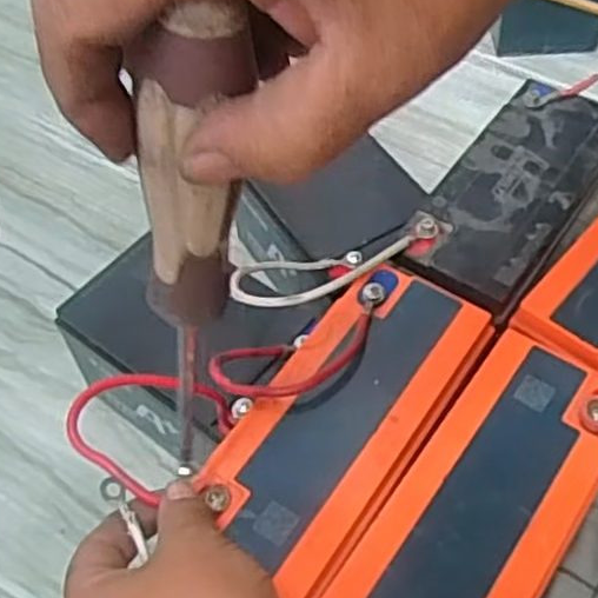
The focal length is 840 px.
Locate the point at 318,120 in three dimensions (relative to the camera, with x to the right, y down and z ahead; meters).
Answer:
(0.005, -0.042, 0.198)

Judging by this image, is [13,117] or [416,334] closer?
[416,334]

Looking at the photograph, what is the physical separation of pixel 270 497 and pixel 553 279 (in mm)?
191

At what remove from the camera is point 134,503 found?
37.8 cm

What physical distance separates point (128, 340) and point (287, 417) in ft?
0.594

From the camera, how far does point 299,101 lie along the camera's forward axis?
19.8 cm

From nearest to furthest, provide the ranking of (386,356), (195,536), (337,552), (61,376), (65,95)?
(65,95), (195,536), (337,552), (386,356), (61,376)

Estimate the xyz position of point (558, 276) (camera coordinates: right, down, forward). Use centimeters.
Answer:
(14.0, -1.2, 44.9)

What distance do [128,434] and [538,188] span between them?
0.329 m

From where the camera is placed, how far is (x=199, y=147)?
210 millimetres

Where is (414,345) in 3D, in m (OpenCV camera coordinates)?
(0.059, 0.024, 0.430)

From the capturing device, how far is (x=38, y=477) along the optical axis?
59.2 cm

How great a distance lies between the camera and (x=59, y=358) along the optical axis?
2.144 feet

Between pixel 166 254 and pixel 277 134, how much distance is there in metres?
0.073

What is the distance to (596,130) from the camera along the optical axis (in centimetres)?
51.3

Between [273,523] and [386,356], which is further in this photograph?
[386,356]

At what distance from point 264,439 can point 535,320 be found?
0.501ft

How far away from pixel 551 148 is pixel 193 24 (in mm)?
354

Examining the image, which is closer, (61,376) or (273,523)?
(273,523)

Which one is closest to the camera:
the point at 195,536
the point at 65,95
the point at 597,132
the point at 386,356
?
the point at 65,95

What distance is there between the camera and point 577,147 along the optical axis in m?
0.506

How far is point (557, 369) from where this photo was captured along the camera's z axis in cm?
41.6

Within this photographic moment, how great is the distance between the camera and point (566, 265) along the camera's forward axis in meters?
0.451
